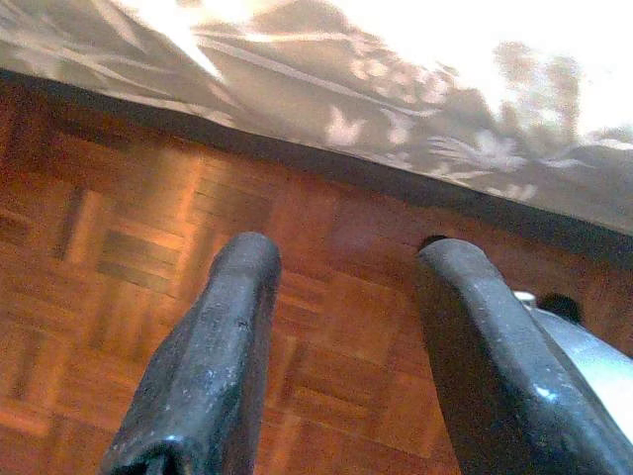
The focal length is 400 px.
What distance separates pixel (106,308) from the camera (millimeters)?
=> 678 millimeters
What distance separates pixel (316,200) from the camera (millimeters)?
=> 656 millimeters
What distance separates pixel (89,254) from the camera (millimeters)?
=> 682 millimeters
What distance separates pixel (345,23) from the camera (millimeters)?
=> 230 millimeters
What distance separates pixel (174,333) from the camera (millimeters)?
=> 65 millimeters
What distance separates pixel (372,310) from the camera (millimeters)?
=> 670 millimeters
